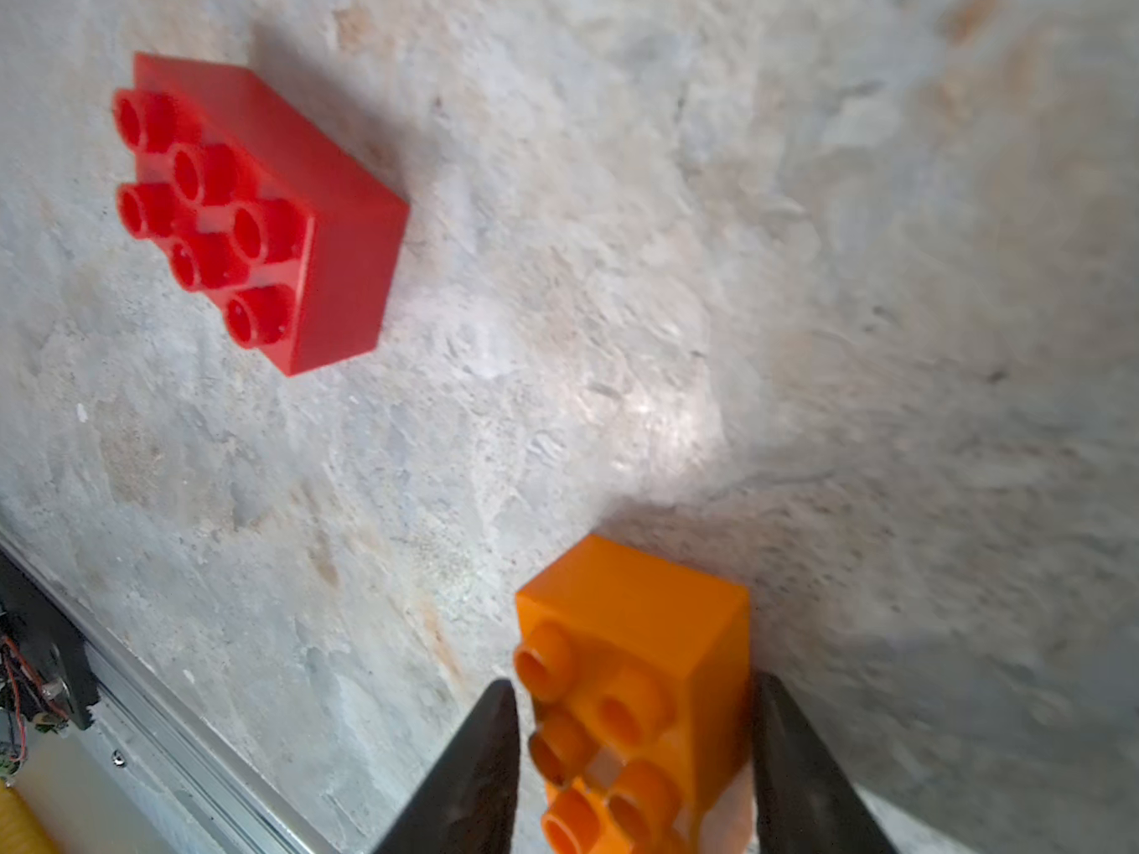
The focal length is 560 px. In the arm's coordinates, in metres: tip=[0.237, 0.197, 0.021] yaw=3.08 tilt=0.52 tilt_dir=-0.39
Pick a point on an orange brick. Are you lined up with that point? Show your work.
Orange brick: pixel (631, 659)
Going straight down, the gripper lands at: (630, 702)
Gap right in the image: about 0.006 m
Gap up in the image: about 0.018 m
Image right, in the arm's axes = (cos(yaw), sin(yaw)) = (cos(3.08), sin(3.08)) = (-0.998, 0.062)
Image up, in the arm's axes = (-sin(yaw), cos(yaw)) = (-0.062, -0.998)
Move = gap right * image right + gap up * image up = 0.006 * (-0.998, 0.062) + 0.018 * (-0.062, -0.998) = (-0.007, -0.018) m
Target = tip + move = (0.237, 0.197) + (-0.007, -0.018) = (0.230, 0.179) m
Length of the move = sqrt((-0.007)^2 + (-0.018)^2) = 0.019 m
Lined up (within 0.02 m)? 0.019 < 0.02, so yes
